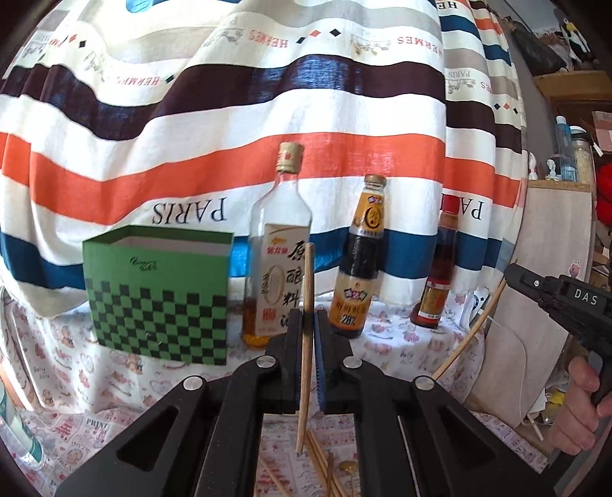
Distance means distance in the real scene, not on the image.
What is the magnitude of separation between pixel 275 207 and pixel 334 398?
21.9 cm

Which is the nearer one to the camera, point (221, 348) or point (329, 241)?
point (221, 348)

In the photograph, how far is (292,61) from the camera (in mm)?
258

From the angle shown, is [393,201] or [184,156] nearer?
[184,156]

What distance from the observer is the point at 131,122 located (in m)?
0.24

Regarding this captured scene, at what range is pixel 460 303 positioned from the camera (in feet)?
1.40

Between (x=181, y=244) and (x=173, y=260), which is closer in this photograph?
(x=173, y=260)

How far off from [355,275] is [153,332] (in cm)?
26.9

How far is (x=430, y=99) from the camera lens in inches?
9.69

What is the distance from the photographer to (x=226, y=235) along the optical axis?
303 millimetres

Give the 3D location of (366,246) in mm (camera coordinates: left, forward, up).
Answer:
(-85, 317, 13)

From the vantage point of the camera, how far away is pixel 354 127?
0.30 meters

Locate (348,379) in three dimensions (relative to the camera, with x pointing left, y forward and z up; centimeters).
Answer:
(-1.5, 7.3, -4.3)

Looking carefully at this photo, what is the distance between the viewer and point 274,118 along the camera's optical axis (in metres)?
0.27

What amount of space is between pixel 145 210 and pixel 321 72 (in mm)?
321

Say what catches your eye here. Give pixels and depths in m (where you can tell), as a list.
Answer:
- pale board [510, 347]
- small gold spoon [348, 465]
- red-capped bottle [439, 275]: 0.378 m
- green checkered box [159, 294]: 0.199 m
- wooden chopstick [306, 367]
- dark sauce bottle [360, 259]: 0.322 m

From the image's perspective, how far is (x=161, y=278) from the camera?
19.6 cm

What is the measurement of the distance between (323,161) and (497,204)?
1.254 feet
